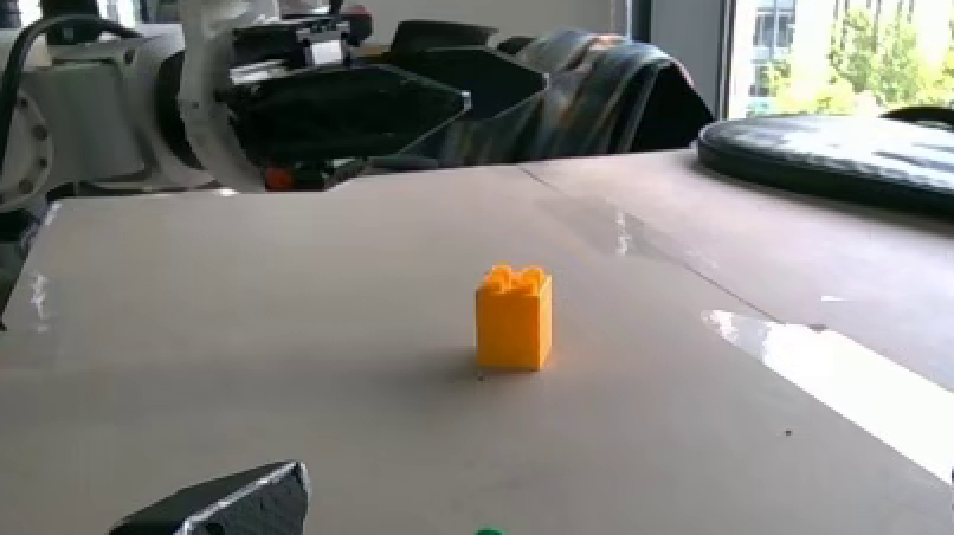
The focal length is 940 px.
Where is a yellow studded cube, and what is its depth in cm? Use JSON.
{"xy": [512, 301], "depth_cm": 41.5}
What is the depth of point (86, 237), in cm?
64.7
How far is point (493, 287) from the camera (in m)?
0.417
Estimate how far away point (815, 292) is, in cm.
51.3
